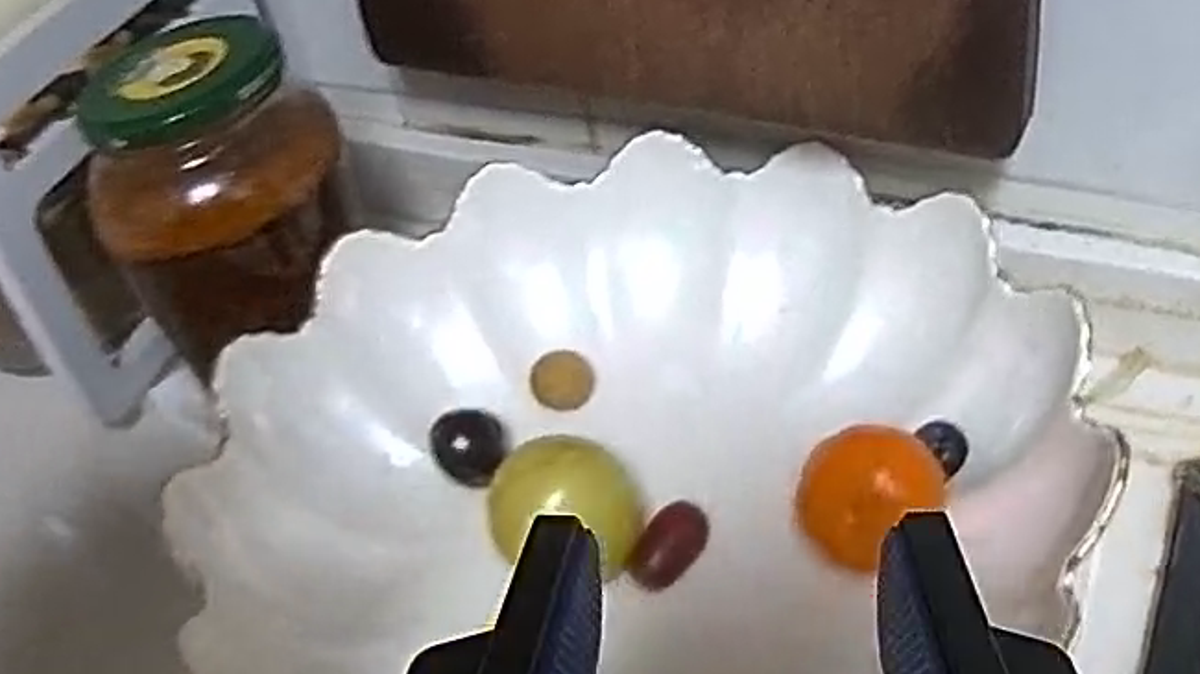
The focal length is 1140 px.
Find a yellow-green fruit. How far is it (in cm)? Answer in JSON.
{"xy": [552, 473], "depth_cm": 33.0}
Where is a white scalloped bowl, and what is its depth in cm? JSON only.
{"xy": [746, 314], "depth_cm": 42.7}
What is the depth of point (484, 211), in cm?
42.2
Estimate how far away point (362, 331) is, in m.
0.40
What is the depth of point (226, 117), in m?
0.36
